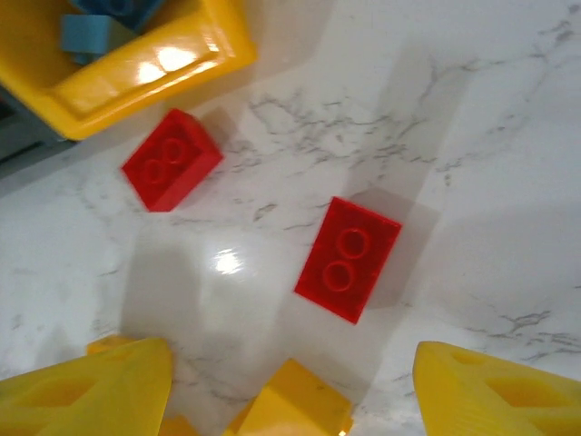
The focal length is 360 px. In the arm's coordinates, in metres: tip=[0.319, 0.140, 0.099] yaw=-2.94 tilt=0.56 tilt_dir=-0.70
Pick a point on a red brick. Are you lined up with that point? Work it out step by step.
Red brick: pixel (349, 257)
Spot straight below the gripper: (349, 303)
Error right in the image ≈ 0.000 m
Error up in the image ≈ 0.020 m
Image right, in the arm's axes = (cos(yaw), sin(yaw)) = (cos(-2.94), sin(-2.94)) = (-0.980, -0.200)
Image up, in the arm's axes = (-sin(yaw), cos(yaw)) = (0.200, -0.980)
Move = error right × image right + error up × image up = 0.000 × (-0.980, -0.200) + 0.020 × (0.200, -0.980) = (0.004, -0.020) m
Goal = tip + move = (0.319, 0.140) + (0.004, -0.020) = (0.323, 0.120) m
Distance to move = √(0.004² + (-0.020)²) = 0.02040 m
Lined up (within 0.02 m)? 0.02040 ≥ 0.02, so no
